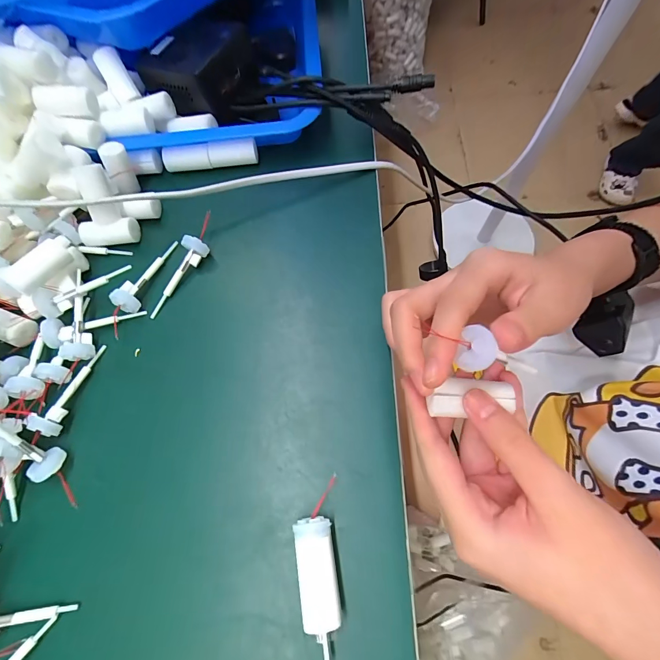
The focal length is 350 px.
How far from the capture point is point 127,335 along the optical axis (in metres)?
0.253

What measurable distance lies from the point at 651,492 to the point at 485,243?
1.010 metres

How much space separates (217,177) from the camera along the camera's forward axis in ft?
1.021

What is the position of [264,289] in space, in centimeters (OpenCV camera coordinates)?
(-5.1, -3.1, 27.1)

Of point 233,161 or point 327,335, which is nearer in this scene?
point 327,335

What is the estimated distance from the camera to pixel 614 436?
0.284m

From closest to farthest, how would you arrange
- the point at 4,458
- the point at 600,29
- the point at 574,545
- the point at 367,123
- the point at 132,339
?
the point at 574,545, the point at 4,458, the point at 132,339, the point at 367,123, the point at 600,29

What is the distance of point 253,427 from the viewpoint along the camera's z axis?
22.8 cm

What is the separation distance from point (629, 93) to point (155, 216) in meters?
1.779

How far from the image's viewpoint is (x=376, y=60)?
1.421 m

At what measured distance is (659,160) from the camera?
110.0 cm

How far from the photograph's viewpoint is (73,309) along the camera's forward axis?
0.815 feet

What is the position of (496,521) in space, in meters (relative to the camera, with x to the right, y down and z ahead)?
(0.071, 0.082, 0.153)

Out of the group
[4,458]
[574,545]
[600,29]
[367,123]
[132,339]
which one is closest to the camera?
[574,545]

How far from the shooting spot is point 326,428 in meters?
0.229

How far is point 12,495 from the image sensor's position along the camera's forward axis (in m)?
0.211

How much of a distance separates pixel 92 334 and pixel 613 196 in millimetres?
1533

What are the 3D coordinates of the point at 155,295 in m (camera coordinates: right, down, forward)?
(-0.134, -0.027, 0.265)

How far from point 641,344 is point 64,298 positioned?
1.557 ft

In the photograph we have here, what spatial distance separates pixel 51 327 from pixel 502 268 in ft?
0.965

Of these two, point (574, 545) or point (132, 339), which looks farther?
point (132, 339)

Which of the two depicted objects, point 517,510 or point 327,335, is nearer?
point 517,510

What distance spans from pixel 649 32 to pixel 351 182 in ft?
5.245
